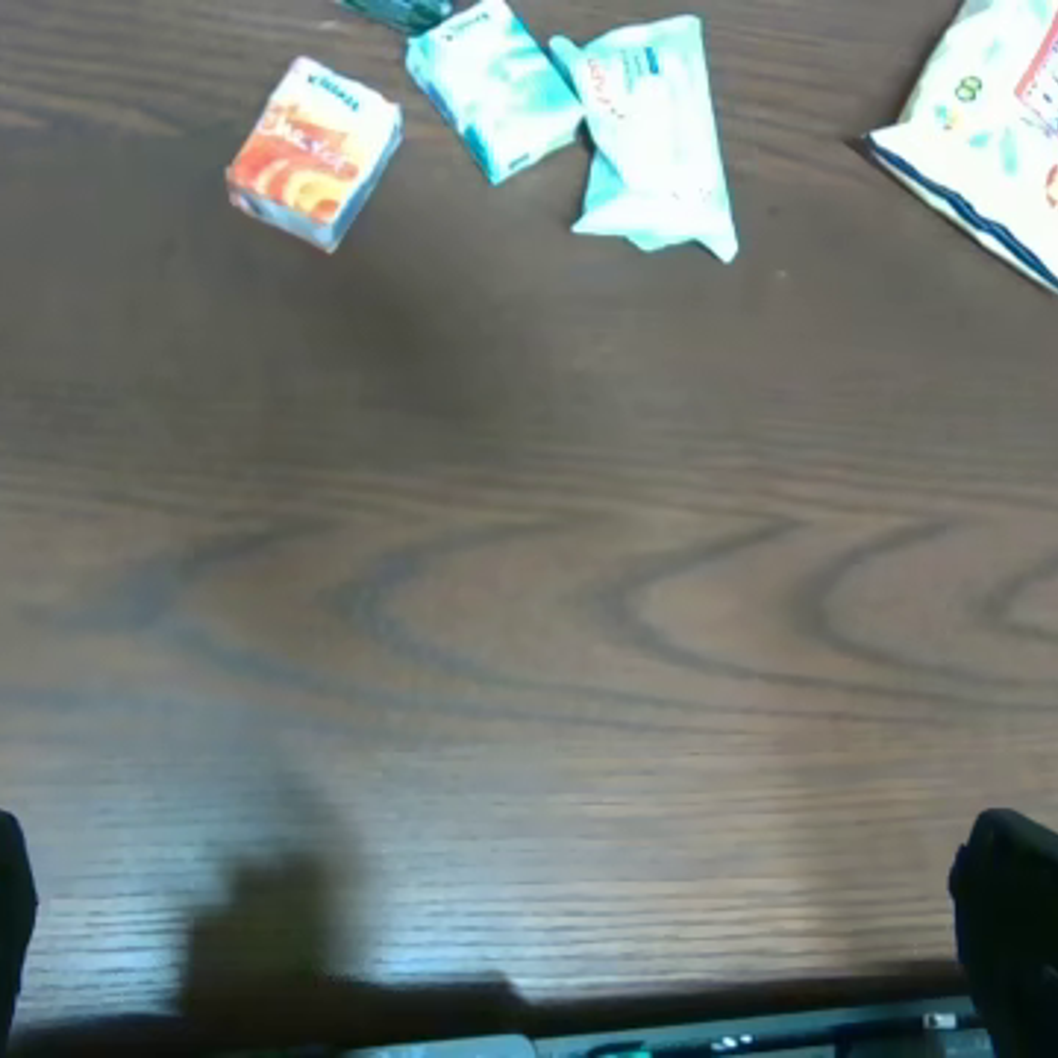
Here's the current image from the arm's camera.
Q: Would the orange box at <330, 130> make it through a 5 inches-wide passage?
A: Yes.
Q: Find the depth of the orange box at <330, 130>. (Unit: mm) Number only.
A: 421
